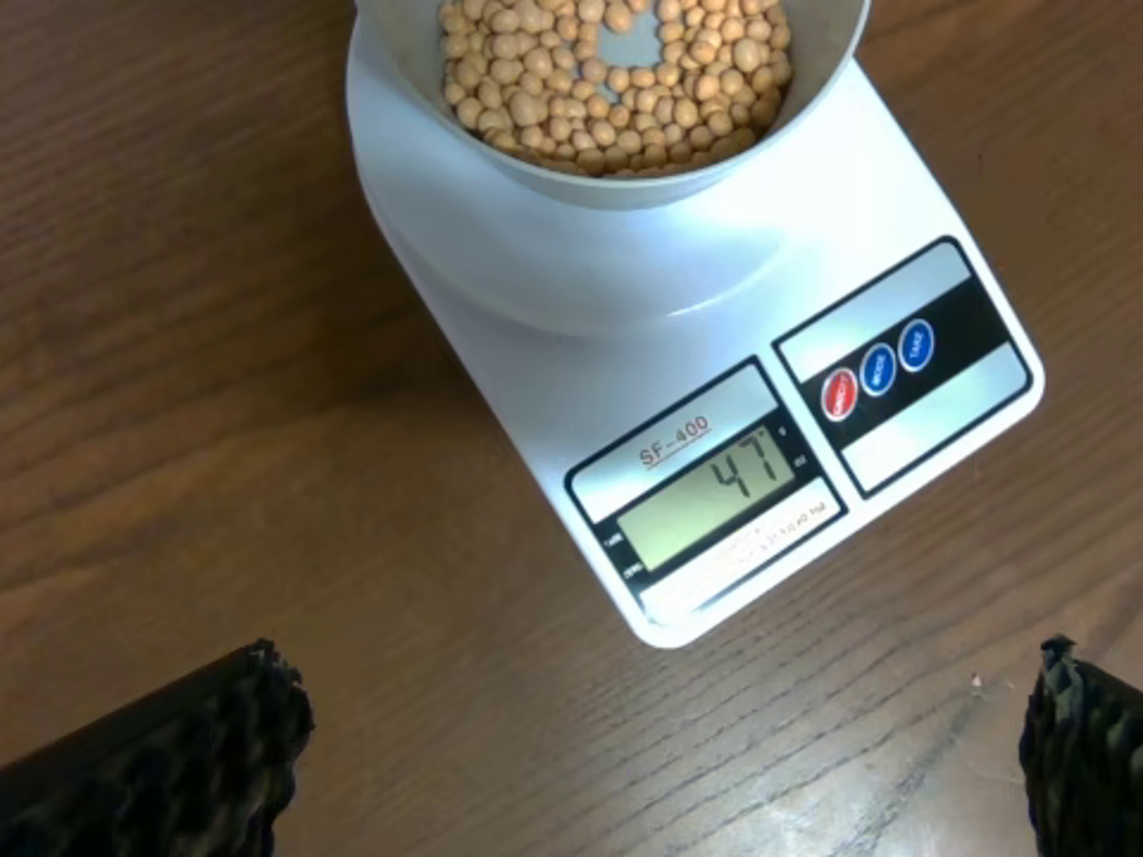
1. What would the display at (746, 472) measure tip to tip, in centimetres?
5.1 centimetres
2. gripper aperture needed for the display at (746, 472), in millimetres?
18 millimetres
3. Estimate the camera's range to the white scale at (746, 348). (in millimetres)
228 millimetres
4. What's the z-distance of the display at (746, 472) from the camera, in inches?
9.0 inches
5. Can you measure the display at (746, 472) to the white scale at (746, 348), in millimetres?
36 millimetres
